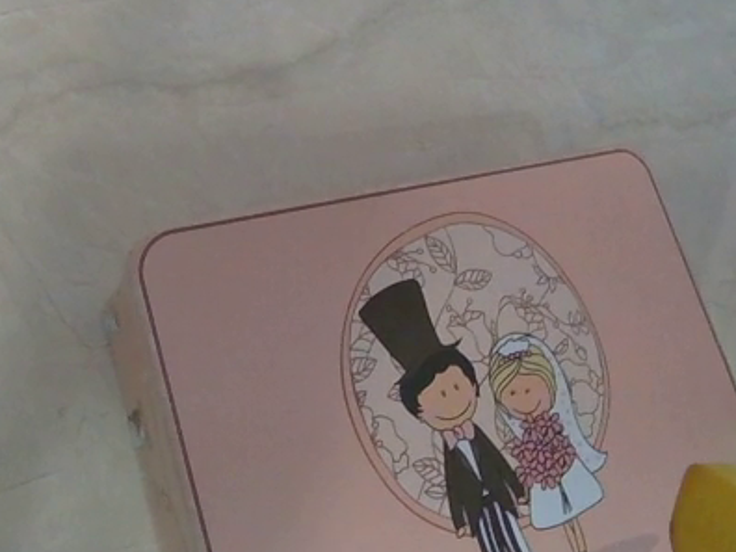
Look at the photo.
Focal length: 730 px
Between the surface at (196, 294) and the surface at (71, 432), which is further from where the shot was taken?
[1] the surface at (196, 294) [2] the surface at (71, 432)
2
Is it the surface at (145, 6) or the surface at (504, 417) that's farther from the camera?
[1] the surface at (145, 6) [2] the surface at (504, 417)
1
I need to know which is nearer the camera, the surface at (723, 153) or the surface at (39, 348).
[1] the surface at (39, 348) [2] the surface at (723, 153)
1
Estimate the camera's range to the surface at (147, 142).
[1] 0.712 metres [2] 0.330 metres
2
